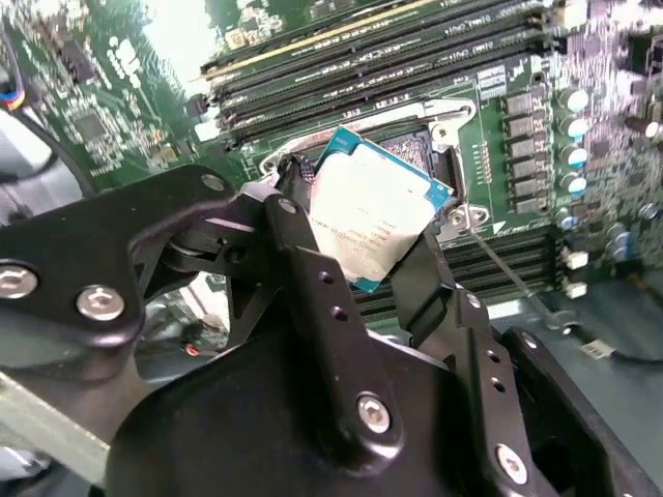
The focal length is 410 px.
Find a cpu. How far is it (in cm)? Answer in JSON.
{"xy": [374, 210], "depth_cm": 14.8}
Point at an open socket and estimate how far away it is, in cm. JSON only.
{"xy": [440, 155], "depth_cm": 19.5}
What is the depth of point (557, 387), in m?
0.103
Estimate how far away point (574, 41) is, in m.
0.167
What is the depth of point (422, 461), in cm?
6.9
